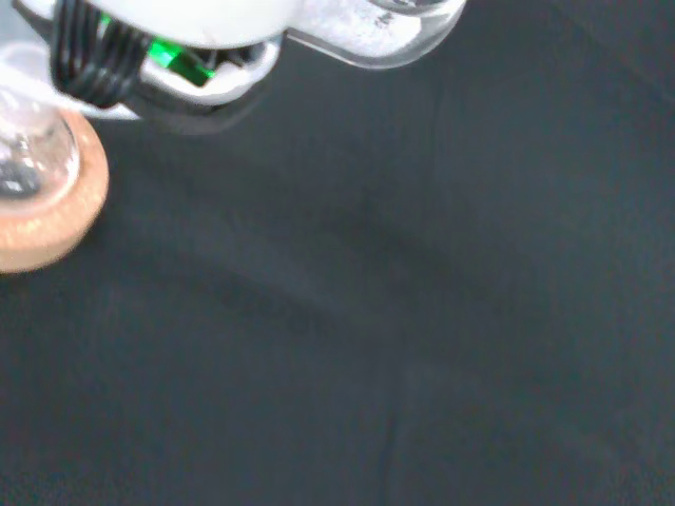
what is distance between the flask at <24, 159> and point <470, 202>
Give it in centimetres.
Approximately 31.4 centimetres
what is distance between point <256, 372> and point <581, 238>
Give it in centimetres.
Approximately 32.8 centimetres
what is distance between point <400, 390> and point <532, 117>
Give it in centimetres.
Approximately 29.7 centimetres
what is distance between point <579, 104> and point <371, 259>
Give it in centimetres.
Approximately 32.7 centimetres
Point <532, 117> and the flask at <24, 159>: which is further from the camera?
Point <532, 117>
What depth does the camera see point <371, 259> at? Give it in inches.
Approximately 15.9 inches
